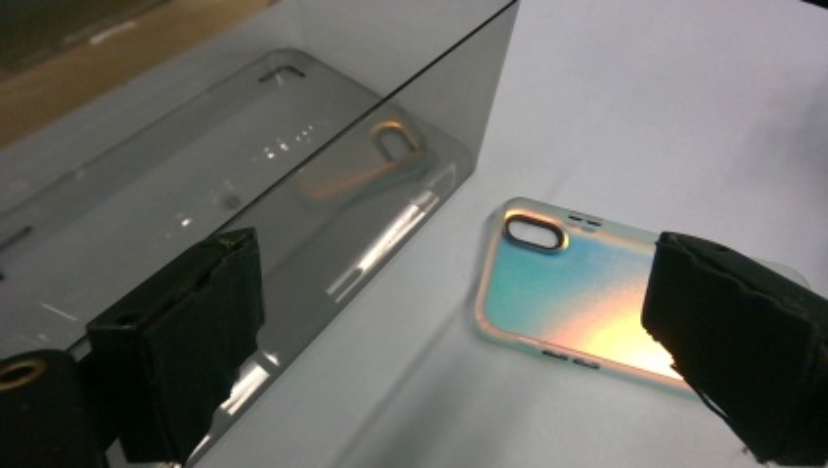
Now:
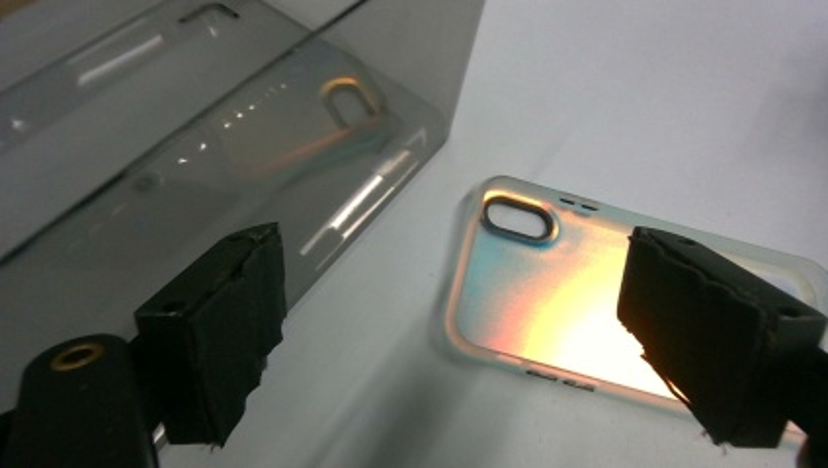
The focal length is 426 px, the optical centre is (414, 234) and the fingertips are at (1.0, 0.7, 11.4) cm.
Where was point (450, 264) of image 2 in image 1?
[478, 268]
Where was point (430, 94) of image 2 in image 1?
[461, 134]
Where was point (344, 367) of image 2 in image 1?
[392, 348]
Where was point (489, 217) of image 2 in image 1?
[510, 231]
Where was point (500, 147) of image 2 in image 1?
[518, 174]
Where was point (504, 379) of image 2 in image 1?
[525, 358]
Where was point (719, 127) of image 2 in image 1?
[709, 158]
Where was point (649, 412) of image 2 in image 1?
[646, 387]
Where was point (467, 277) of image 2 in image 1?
[492, 278]
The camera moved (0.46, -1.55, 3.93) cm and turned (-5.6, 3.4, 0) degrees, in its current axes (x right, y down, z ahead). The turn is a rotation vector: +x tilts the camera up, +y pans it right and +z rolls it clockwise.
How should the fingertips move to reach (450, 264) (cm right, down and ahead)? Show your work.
In image 1: (478, 268)
Lens distortion: small
With the camera's turn undone = (478, 268) rotated by (5.6, -3.4, 0) degrees = (452, 226)
Disparity in y = 226 − 264 = -38 px
Pixels from centre = 226 − 234 = -8 px
Depth = (focal length × move down − pixels from centre × move ahead) ÷ disparity = (426 × (-1.55) − (-8) × 3.93) ÷ (-38) = (-660.3 − (-31.44)) ÷ (-38) = -628.86 ÷ (-38) = 16.5 cm
Right of the camera = (x − centre x) × depth ÷ focal length = (450 − 414) × 16.5 ÷ 426 = 1.4 cm
Down from the camera = (y − centre y) × depth ÷ focal length = (264 − 234) × 16.5 ÷ 426 = 1.2 cm
Offset = (right, down, depth) − fingertips = (1.4, 1.2, 16.5) − (1.0, 0.7, 11.4) = (0.4, 0.5, 5.1) cm
Between the fingers? no
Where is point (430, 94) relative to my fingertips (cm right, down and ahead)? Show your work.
In image 1: (461, 134)
Lens distortion: small
With the camera's turn undone = (461, 134) rotated by (5.6, -3.4, 0) degrees = (436, 89)
Disparity in x = 436 − 430 = 6 px, too small to triangulate
Estimated depth ≈ 14.4 cm
Right of the camera = (x − centre x) × depth ÷ focal length = (430 − 414) × 14.4 ÷ 426 = 0.5 cm
Down from the camera = (y − centre y) × depth ÷ focal length = (94 − 234) × 14.4 ÷ 426 = -4.7 cm
Offset = (right, down, depth) − fingertips = (0.5, -4.7, 14.4) − (1.0, 0.7, 11.4) = (-0.5, -5.4, 3.0) cm
Between the fingers? no
